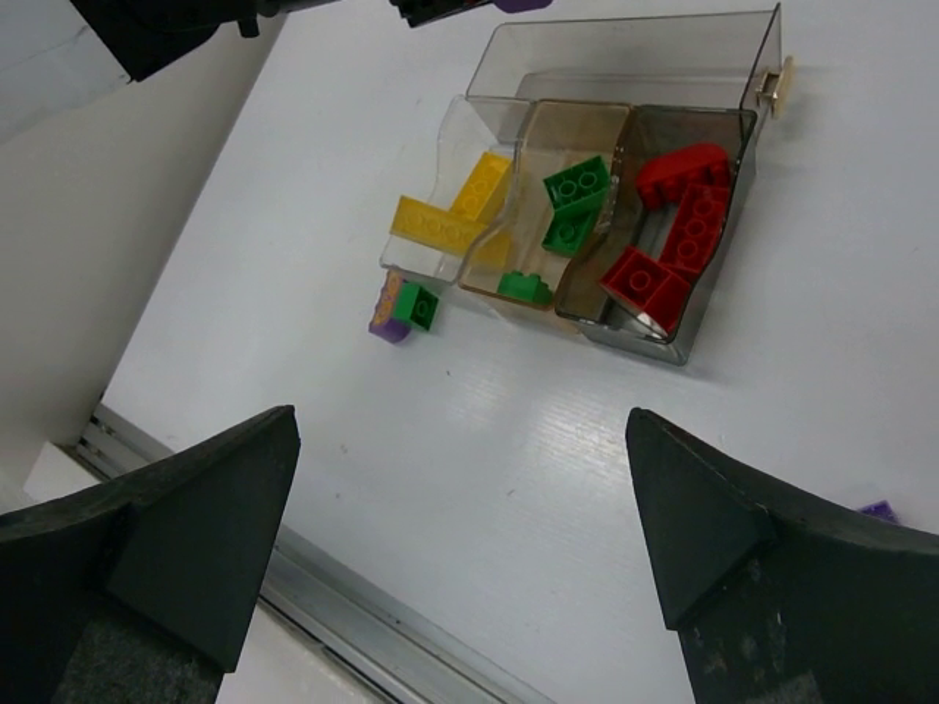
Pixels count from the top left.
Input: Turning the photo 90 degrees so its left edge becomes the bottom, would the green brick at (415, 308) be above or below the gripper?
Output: Below.
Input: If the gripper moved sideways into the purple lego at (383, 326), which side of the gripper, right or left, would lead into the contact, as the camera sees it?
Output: Left.
